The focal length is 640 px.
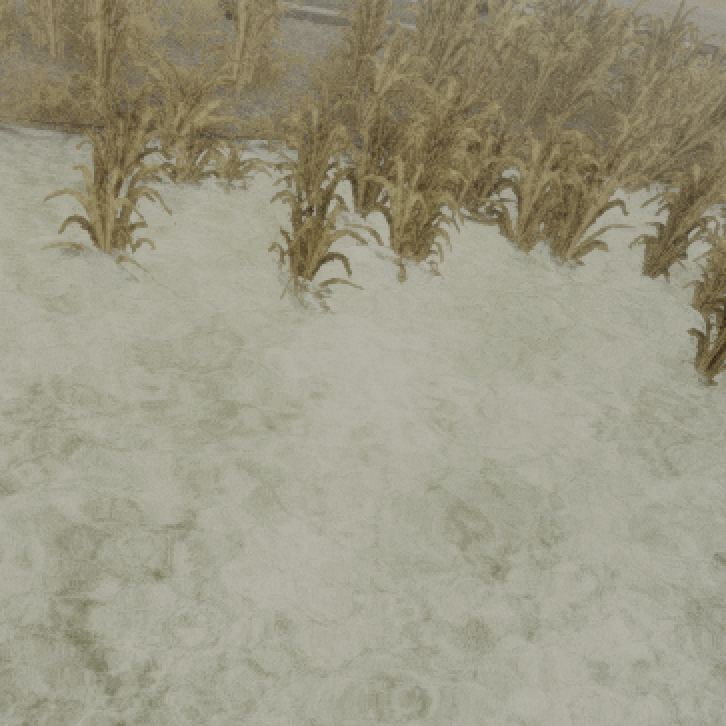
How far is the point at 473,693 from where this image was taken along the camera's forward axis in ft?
13.5

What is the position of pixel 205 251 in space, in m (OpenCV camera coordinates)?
(-1.63, -1.17, 6.71)

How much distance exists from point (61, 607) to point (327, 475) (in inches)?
79.6

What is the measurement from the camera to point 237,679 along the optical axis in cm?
393

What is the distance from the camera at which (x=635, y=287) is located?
25.9 feet

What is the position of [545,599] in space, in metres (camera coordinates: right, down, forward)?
(1.34, 1.73, 4.67)

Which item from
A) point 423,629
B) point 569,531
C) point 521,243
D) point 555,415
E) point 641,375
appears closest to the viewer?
point 423,629

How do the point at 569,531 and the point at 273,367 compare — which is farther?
the point at 273,367

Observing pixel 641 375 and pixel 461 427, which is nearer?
pixel 461 427

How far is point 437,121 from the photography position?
6.89 meters

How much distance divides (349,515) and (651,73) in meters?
7.79

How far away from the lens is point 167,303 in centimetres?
602

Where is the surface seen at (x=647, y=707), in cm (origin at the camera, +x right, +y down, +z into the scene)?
(189, 228, 422)

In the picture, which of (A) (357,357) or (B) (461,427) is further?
(A) (357,357)

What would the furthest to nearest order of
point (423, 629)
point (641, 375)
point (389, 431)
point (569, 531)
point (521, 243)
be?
point (521, 243)
point (641, 375)
point (389, 431)
point (569, 531)
point (423, 629)

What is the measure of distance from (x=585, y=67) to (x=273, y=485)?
721cm

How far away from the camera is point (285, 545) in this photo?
4.62 m

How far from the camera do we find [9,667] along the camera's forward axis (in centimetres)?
368

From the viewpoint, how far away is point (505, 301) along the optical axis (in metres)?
7.23

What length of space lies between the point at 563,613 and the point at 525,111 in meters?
7.41

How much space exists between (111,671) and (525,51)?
8.63 meters

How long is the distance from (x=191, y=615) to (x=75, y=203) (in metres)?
4.43

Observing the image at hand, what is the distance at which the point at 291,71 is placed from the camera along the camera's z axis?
8545 millimetres
